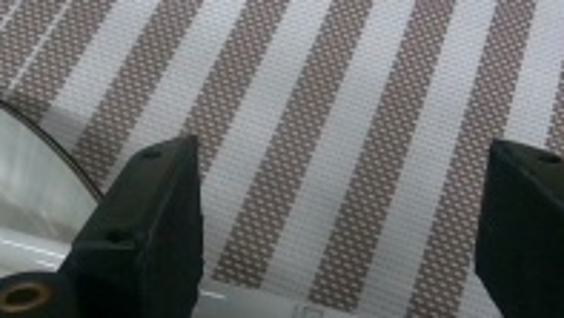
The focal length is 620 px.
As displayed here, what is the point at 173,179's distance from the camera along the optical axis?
8.7cm

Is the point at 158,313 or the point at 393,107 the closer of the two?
the point at 158,313

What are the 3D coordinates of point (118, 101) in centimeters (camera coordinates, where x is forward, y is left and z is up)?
(16.3, 4.3, 1.5)

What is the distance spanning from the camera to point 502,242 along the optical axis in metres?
0.10

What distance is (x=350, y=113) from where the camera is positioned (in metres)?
0.17

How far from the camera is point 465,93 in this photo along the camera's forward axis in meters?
0.17

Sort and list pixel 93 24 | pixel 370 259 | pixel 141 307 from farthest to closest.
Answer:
pixel 93 24 > pixel 370 259 > pixel 141 307

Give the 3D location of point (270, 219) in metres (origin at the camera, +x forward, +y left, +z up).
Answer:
(0.152, 0.003, -0.015)

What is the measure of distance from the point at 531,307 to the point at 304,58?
0.334 ft

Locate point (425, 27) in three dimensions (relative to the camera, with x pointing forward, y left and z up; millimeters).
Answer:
(179, -41, 38)

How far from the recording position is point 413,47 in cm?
17.6

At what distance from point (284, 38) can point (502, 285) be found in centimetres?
10.1

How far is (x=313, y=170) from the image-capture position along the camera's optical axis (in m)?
0.16

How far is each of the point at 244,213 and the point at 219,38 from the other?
0.169 ft

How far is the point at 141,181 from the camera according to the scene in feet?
0.28

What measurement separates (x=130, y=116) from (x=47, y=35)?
0.04 m

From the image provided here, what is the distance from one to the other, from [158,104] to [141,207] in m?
0.09

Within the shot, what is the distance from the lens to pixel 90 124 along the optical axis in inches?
6.27

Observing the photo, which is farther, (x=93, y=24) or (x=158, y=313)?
(x=93, y=24)

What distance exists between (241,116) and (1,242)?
6.9 cm

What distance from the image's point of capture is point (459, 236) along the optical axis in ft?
0.50

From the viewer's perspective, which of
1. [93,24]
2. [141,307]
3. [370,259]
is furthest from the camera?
[93,24]

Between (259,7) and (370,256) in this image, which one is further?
(259,7)
